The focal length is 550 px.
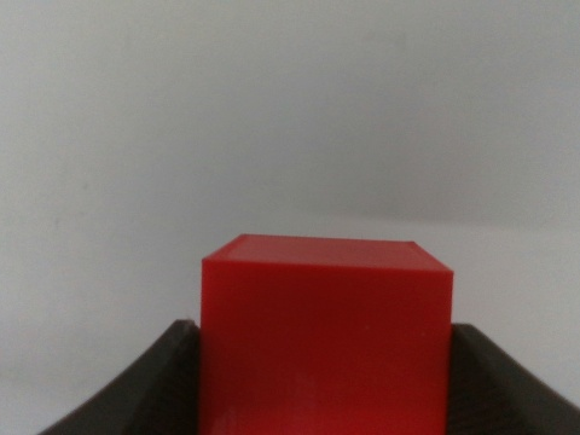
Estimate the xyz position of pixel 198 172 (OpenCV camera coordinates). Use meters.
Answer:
(-0.038, -0.019, 0.225)

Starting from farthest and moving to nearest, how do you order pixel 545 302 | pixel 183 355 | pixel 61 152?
pixel 61 152, pixel 545 302, pixel 183 355

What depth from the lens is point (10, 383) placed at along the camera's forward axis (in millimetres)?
239

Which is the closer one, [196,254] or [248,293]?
[248,293]

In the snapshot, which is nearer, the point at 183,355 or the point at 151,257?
the point at 183,355

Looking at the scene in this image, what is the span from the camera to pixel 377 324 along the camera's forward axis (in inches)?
4.44

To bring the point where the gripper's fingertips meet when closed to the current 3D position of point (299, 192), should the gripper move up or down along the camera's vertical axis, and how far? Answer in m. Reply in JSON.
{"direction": "up", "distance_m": 0.041}

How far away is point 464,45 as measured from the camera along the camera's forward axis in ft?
0.699

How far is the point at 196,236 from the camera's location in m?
0.225

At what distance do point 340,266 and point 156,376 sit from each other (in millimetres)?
42

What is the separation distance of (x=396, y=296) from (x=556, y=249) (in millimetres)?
124

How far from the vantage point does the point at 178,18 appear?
0.226 meters

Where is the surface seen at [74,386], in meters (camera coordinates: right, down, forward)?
(-0.092, 0.072, 0.235)

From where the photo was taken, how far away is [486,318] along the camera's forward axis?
212 millimetres

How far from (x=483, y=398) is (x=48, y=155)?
204 millimetres

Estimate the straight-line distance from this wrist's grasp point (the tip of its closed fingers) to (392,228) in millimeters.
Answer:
107

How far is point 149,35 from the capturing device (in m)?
0.227

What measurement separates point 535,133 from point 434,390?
0.135 meters

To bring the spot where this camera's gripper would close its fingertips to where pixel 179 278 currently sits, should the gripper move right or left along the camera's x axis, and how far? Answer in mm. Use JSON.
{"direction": "left", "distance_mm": 52}

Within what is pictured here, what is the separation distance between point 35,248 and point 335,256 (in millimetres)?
156

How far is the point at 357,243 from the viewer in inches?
7.53

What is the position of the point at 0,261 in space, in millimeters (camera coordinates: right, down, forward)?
(-126, 19, 238)

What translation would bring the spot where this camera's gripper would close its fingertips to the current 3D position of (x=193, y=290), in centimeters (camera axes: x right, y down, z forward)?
(-4.6, -0.1, 10.8)

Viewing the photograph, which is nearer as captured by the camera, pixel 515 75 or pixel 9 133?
pixel 515 75

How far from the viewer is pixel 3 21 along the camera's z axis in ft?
0.776

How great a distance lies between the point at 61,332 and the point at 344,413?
0.537ft

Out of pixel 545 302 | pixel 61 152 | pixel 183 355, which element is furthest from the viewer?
pixel 61 152
